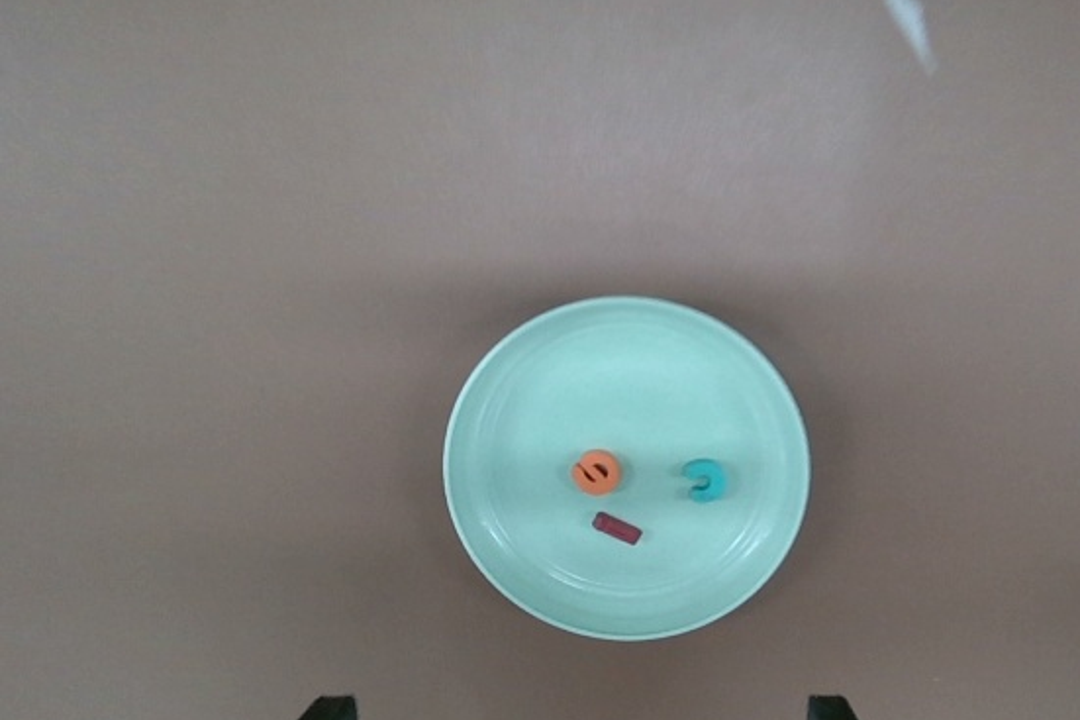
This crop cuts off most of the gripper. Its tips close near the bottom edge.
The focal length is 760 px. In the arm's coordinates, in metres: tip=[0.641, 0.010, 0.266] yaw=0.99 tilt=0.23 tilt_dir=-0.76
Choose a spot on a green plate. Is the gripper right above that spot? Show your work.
Green plate: pixel (651, 381)
Going straight down, the gripper lands at: (633, 386)
Gap right in the picture ≈ 0.010 m
Gap up in the picture ≈ 0.003 m
Picture right, in the arm's axes = (cos(yaw), sin(yaw)) = (cos(0.99), sin(0.99)) = (0.549, 0.836)
Picture up, in the arm's axes = (-sin(yaw), cos(yaw)) = (-0.836, 0.549)
Move = gap right × picture right + gap up × picture up = 0.010 × (0.549, 0.836) + 0.003 × (-0.836, 0.549) = (0.003, 0.010) m
Goal = tip + move = (0.641, 0.010) + (0.003, 0.010) = (0.644, 0.020) m
Distance to move = √(0.003² + 0.010²) = 0.010 m
Lined up (within 0.02 m)? 0.010 < 0.02, so yes
